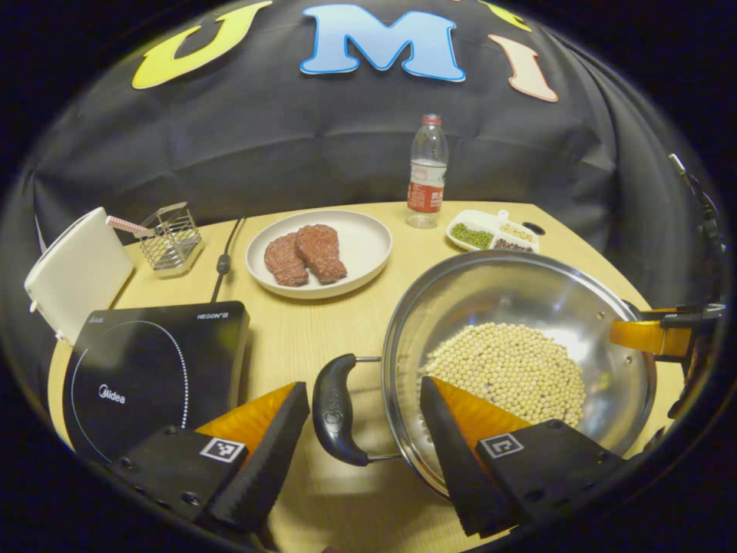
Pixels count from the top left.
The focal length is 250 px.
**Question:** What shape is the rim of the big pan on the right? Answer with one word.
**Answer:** Round

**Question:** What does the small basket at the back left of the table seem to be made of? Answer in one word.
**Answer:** Metal

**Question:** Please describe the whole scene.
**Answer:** A pale wooden table in front of a black cloth backdrop holds a black Midea cooktop, a white dish with two brown meat-like patties, a wire basket, a bottle and a small divided dish. A large shiny pan with pale round beans sits on the right, and two gripper fingers reach in from the bottom. Big colourful letters hang on the backdrop.

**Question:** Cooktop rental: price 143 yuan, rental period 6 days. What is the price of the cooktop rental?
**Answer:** 143 yuan

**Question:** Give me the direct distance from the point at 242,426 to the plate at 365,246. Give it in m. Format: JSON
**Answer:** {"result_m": 0.307}

